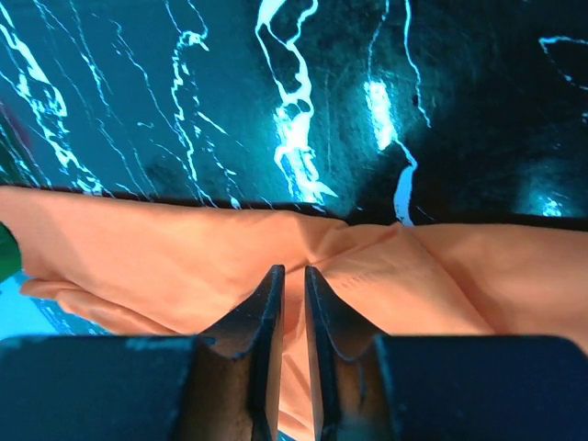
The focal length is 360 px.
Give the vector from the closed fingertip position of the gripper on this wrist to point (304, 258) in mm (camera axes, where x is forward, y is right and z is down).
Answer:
(28, 5, -3)

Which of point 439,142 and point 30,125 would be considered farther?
point 30,125

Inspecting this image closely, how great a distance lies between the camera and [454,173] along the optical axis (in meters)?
0.12

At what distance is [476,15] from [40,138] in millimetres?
308

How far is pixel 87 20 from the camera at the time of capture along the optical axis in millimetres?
179

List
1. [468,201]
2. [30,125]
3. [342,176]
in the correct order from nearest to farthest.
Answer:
1. [468,201]
2. [342,176]
3. [30,125]

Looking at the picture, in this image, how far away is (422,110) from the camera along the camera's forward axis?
0.12m

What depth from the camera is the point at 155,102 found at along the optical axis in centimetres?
18.4

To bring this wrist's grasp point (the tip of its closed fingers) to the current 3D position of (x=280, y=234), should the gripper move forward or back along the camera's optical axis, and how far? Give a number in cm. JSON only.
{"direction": "forward", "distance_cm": 3.0}

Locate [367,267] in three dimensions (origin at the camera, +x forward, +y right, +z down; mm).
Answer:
(151, 29, 18)

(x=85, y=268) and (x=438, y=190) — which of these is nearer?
(x=438, y=190)

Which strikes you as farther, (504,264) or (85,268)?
(85,268)

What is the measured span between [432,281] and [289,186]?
0.243 feet

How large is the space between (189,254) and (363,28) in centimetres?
17.7

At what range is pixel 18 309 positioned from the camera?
2.257ft

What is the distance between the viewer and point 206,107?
16.8 cm

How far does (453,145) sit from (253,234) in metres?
0.11

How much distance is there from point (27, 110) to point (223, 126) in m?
0.20

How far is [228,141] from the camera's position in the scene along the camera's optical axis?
17.2cm

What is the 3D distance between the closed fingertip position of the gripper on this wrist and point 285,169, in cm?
4.6

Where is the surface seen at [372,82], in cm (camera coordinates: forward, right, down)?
(12.1, 2.5, -4.8)

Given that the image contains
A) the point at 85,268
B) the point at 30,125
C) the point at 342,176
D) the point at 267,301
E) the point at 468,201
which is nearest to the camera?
the point at 267,301

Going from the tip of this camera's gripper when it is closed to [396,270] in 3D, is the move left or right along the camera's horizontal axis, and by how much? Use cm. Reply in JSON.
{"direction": "right", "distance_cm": 4.1}

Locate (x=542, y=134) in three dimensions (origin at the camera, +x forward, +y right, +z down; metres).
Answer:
(0.103, 0.071, -0.026)

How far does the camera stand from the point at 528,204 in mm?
115

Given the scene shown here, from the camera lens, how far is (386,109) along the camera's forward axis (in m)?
0.12

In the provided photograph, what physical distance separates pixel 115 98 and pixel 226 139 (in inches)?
3.16
